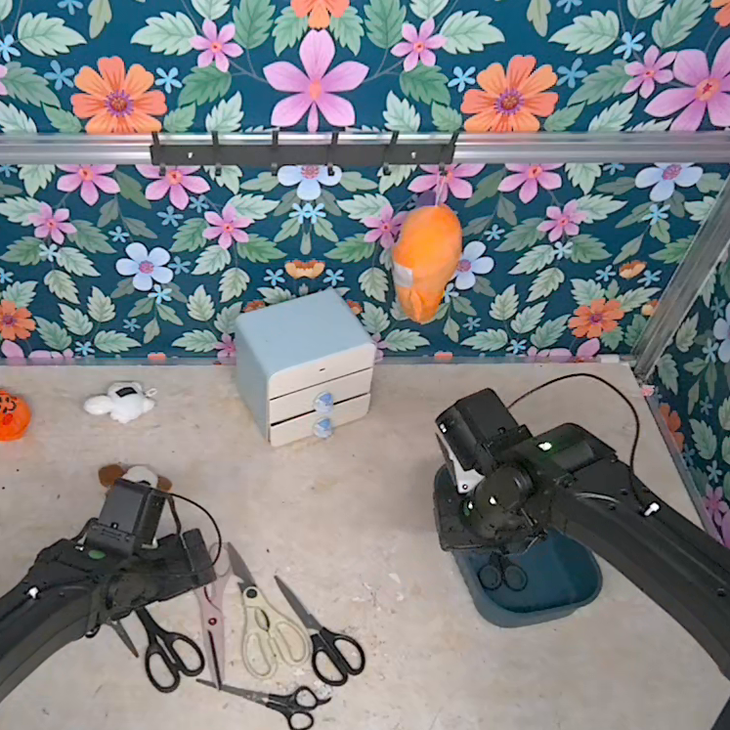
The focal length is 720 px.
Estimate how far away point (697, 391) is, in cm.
112.5
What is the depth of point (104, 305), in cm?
117.6
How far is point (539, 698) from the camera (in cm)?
87.5
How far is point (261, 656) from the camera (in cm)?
90.3
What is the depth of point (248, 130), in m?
0.950
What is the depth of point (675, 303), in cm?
114.8
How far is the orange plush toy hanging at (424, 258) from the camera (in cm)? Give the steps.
Edges: (400, 306), (448, 209)
Actual size ≈ 14.8 cm
Size in the image = √((448 - 400)² + (306 - 209)²) = 108 px
Depth = focal length · actual size / size in the image = 720 · 14.8 / 108 = 98.7 cm
